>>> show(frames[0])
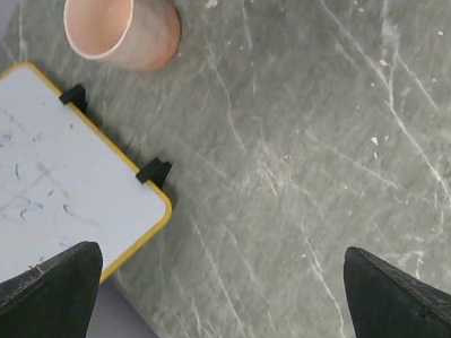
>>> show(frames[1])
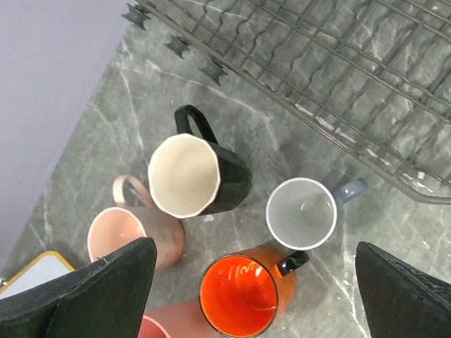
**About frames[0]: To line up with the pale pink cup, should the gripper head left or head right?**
Left

